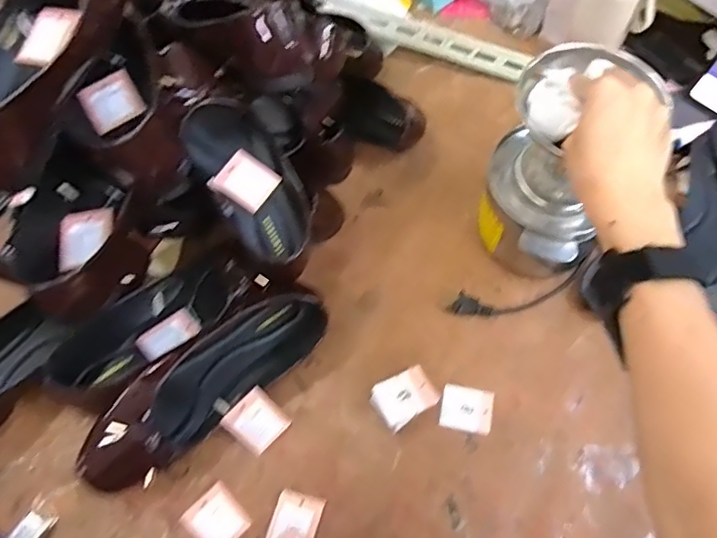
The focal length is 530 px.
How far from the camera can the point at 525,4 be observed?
72.0 centimetres

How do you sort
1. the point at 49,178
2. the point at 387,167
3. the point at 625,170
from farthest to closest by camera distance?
the point at 387,167
the point at 49,178
the point at 625,170

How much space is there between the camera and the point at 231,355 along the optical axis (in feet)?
1.760

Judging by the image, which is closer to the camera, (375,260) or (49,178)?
(49,178)

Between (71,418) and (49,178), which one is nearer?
(49,178)

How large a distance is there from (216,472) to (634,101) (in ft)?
1.542

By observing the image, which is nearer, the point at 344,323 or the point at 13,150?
the point at 13,150

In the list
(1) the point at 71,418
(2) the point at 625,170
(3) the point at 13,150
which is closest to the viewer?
(2) the point at 625,170

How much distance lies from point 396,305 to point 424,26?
1.293 ft

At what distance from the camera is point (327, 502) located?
1.610 ft

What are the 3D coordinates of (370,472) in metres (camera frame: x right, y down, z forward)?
(0.013, 0.189, 0.498)

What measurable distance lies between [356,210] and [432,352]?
19.2 cm

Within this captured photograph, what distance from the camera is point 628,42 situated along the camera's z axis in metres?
0.709

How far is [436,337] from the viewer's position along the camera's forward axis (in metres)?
0.558

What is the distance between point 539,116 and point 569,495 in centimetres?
34.5

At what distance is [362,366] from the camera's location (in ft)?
1.816

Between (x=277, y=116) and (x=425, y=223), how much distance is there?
0.203 meters

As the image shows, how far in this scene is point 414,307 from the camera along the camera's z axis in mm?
574

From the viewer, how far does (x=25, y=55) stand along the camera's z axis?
0.466 metres

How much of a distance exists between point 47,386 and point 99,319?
0.087 m

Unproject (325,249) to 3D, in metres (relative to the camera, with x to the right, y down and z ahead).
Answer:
(-0.035, -0.022, 0.610)

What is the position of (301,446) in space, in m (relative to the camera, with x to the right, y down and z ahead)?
(-0.052, 0.168, 0.518)

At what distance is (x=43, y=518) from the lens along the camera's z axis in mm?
505
